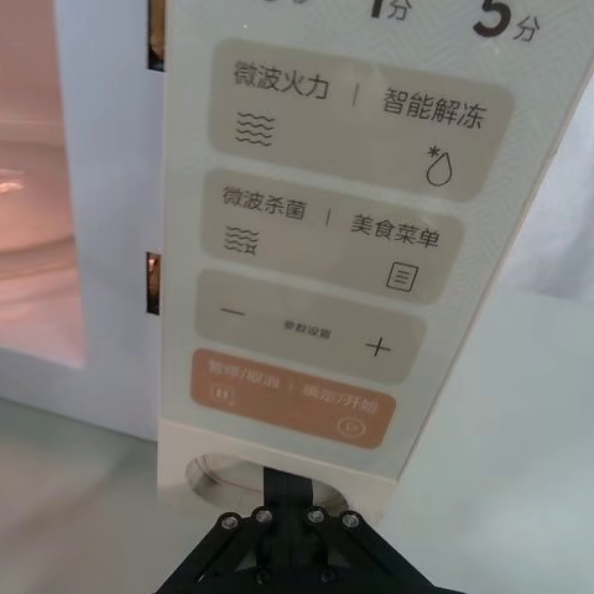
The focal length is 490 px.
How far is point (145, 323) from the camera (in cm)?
14.4
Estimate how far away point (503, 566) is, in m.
0.20
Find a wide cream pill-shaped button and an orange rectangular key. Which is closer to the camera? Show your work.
Wide cream pill-shaped button: at (219, 475), depth ~ 17.0 cm
Orange rectangular key: at (293, 396), depth ~ 14.0 cm
Compare the depths: 14.0 < 17.0
Closer to the camera: orange rectangular key
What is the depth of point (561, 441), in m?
0.27
